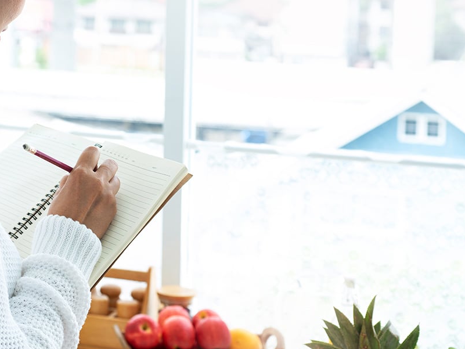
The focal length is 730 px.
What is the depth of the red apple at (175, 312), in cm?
172.4
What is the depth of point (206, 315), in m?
1.71
